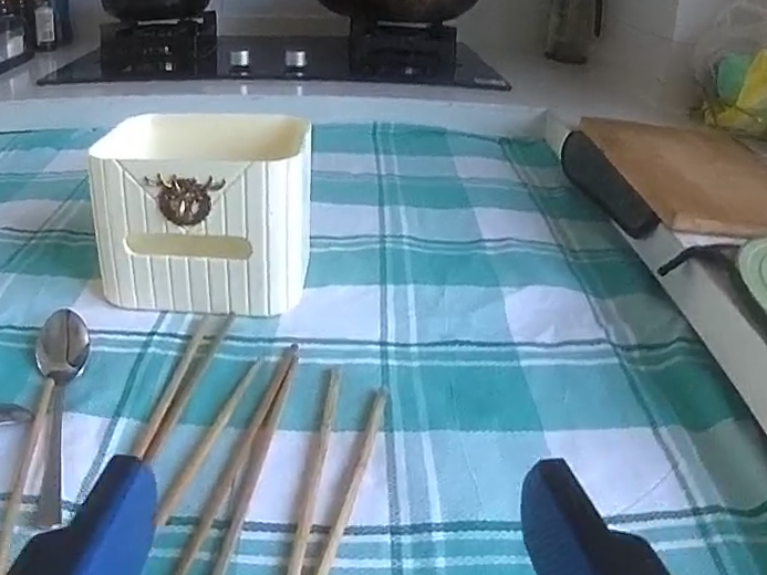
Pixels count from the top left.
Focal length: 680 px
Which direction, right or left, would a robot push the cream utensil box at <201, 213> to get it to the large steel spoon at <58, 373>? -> left
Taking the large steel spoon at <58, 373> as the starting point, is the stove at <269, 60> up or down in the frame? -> up
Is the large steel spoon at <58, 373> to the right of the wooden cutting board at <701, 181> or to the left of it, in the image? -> left
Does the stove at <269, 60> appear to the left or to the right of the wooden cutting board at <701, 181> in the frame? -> left
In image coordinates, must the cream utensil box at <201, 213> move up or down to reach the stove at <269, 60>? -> up
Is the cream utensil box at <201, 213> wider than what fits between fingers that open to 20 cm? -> no
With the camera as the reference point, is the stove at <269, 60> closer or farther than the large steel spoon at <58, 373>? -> farther
